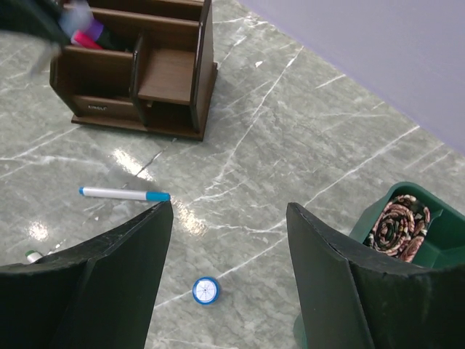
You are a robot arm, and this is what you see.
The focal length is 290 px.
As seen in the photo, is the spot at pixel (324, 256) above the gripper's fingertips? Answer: no
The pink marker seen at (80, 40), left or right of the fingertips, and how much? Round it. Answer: left 20 cm
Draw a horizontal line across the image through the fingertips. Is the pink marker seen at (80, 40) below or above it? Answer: above
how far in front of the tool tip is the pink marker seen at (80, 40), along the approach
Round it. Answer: 27 cm
